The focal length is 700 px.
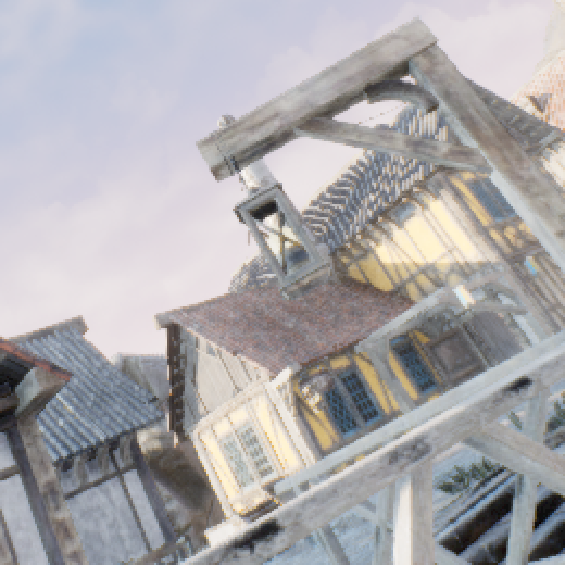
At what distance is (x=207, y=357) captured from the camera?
19147mm

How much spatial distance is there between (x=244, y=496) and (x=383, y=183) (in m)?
9.89

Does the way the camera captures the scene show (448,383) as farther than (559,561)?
Yes

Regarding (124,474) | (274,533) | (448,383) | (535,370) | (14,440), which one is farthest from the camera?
(448,383)

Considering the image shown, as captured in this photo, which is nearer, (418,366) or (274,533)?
(274,533)

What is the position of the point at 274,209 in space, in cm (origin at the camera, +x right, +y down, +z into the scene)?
(-6, -42, 394)

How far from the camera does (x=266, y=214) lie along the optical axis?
12.9 feet

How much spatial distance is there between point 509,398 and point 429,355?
18.5 meters

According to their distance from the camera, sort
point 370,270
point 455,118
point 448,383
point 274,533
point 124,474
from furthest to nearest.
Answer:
1. point 370,270
2. point 448,383
3. point 124,474
4. point 455,118
5. point 274,533

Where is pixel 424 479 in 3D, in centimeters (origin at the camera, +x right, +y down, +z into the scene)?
(41, 57, 240)

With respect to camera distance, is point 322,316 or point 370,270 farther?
point 370,270

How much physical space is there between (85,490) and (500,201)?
1440cm

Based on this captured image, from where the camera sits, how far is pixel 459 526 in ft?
26.3

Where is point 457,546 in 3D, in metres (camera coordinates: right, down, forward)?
(1.60, 2.46, 7.86)

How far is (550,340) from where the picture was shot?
4.15 meters

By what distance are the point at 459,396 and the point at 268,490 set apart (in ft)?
44.8

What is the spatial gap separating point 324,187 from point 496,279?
8.97m

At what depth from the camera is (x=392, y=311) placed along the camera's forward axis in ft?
69.7

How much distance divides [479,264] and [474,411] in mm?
18380

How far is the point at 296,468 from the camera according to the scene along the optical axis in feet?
57.9

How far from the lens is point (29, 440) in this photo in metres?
7.81

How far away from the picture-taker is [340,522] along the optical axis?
540 inches

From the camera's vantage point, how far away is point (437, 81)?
401cm
